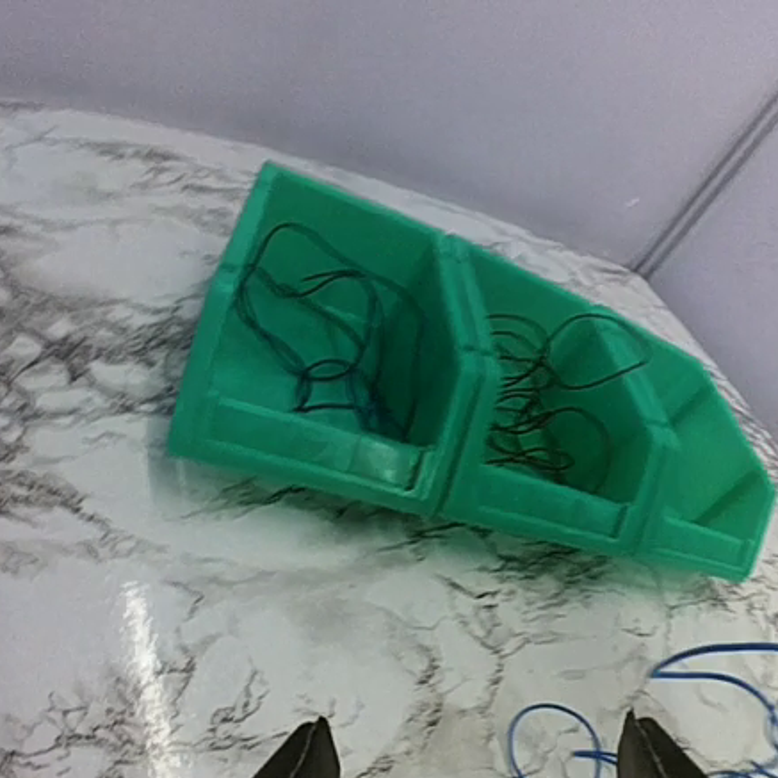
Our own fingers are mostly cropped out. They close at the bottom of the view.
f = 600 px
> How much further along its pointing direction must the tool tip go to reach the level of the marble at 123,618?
Around 3.1 inches to go.
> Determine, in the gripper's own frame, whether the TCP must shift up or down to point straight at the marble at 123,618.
The gripper should go down.
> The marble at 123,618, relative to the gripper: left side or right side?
The marble at 123,618? left.
